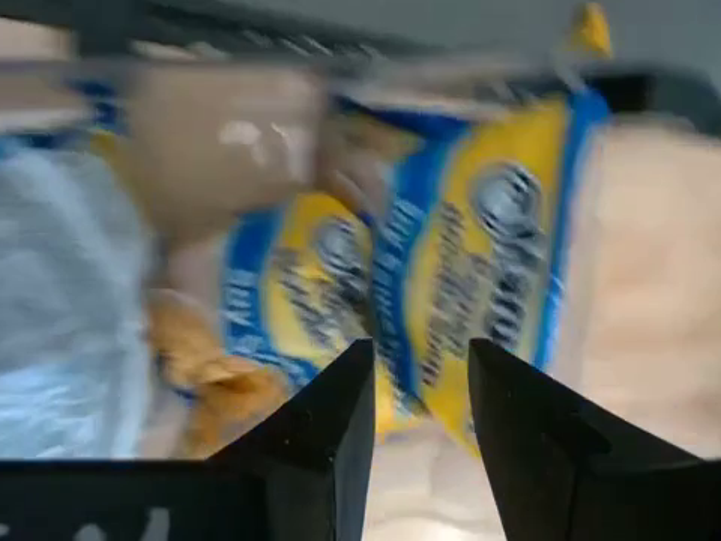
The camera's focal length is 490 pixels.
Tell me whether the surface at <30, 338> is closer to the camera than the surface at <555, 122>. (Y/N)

N

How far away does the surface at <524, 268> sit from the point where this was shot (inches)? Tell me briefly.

Approximately 6 in.

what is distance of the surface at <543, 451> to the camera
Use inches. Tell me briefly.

Estimated at 3 in.

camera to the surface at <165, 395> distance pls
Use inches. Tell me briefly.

Looks like 9 in.

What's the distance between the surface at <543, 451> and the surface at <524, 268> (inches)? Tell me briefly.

Estimated: 4 in.

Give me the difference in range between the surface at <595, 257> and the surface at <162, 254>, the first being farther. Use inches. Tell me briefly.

3 in, approximately.

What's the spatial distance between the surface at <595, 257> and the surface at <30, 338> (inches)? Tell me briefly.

It's about 12 in.

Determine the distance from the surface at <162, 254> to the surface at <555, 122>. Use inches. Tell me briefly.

I'd say 6 in.

